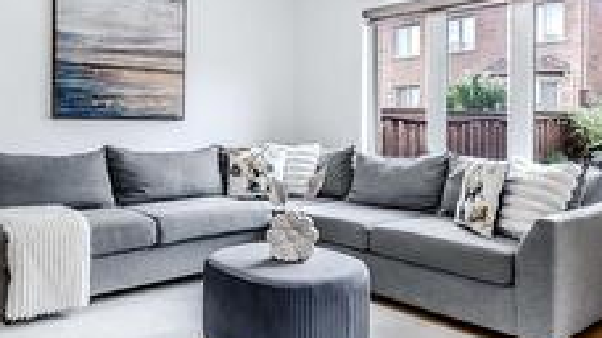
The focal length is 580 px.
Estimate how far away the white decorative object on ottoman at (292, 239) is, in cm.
245.7
